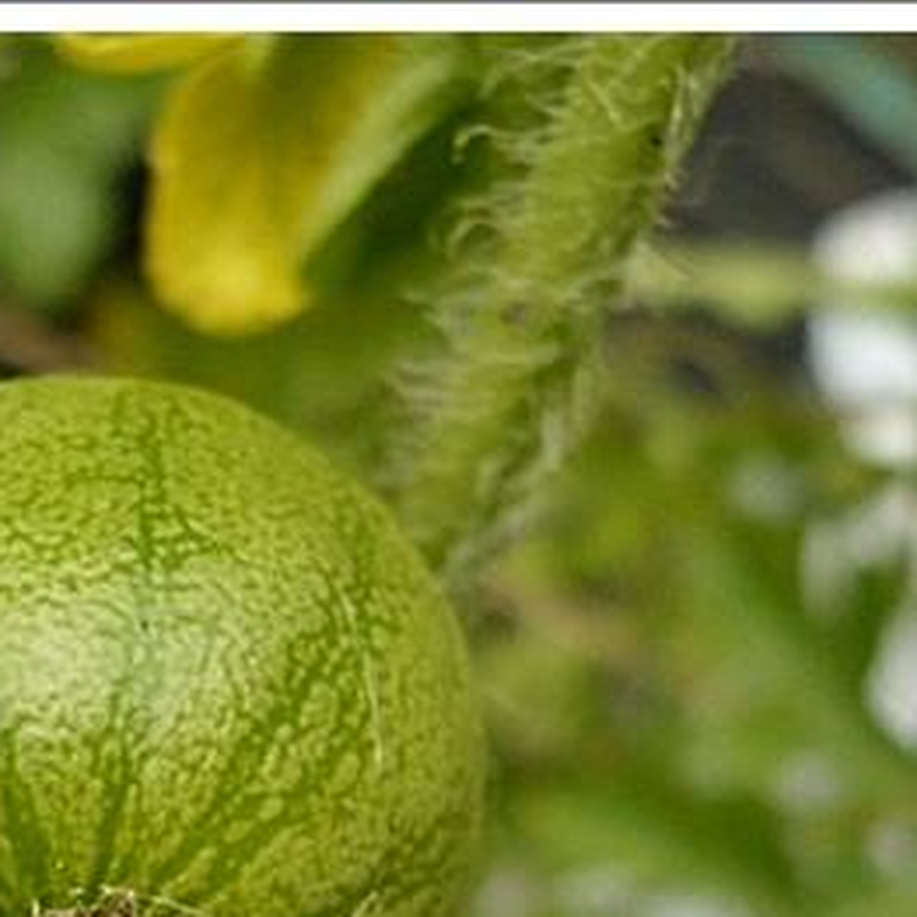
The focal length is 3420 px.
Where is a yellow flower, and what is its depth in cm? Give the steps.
Location: (264, 155)
Edges: (148, 278), (376, 36)
Size in the image = √((376 − 148)² + (278 − 36)²) = 332 px
Real size ≈ 2.8 cm
Distance = focal length × real size ÷ size in the image = 3420 × 2.8 ÷ 332 = 28.8 cm
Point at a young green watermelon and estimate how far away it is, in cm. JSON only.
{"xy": [89, 778], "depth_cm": 24.0}
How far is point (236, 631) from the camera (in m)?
0.243
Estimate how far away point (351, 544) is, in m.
0.249
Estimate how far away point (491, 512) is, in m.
0.279
